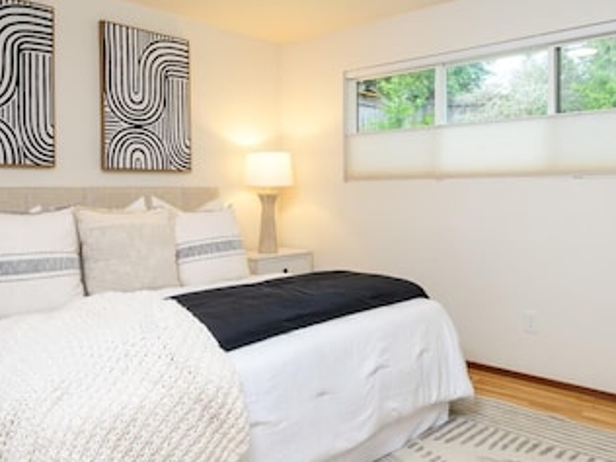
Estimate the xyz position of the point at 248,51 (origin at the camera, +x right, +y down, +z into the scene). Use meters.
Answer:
(-0.46, -1.42, 4.40)

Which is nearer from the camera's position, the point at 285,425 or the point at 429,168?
the point at 285,425

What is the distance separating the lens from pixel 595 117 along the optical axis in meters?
2.99

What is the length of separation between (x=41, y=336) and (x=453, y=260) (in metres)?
2.55

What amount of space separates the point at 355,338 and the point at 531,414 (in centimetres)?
119

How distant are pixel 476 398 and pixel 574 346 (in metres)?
0.64

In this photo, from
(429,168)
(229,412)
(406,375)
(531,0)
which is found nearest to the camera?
(229,412)

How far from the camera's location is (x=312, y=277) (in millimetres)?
2886

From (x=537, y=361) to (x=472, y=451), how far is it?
3.49 ft

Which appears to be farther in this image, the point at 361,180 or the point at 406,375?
the point at 361,180

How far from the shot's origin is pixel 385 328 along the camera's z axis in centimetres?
241

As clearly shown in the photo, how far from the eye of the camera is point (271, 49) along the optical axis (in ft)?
15.0

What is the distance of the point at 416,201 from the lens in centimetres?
380

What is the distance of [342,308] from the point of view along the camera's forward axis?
238 cm

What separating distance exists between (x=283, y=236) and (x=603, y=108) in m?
2.63

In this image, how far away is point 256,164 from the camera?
13.6 ft

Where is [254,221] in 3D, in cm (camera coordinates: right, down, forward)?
(-42, -9, 457)

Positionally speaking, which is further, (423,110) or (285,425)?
(423,110)

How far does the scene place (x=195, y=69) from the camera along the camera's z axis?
13.3 feet

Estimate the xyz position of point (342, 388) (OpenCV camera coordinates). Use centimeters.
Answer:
(14, 59, 217)

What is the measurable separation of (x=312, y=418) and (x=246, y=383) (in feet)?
1.10

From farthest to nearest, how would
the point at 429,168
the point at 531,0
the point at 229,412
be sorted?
the point at 429,168 > the point at 531,0 > the point at 229,412

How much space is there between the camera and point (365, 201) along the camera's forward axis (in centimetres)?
410
